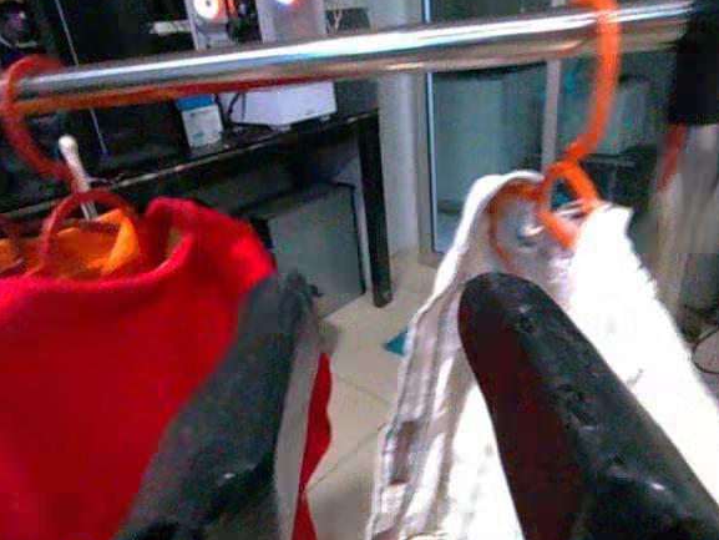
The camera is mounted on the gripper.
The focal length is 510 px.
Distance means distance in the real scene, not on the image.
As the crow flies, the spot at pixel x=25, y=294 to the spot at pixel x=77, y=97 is 11.2cm.
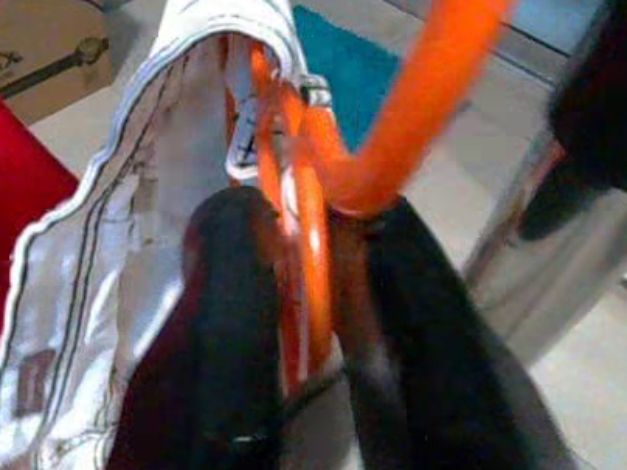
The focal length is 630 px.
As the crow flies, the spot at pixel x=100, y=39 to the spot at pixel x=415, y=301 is 120.4cm.
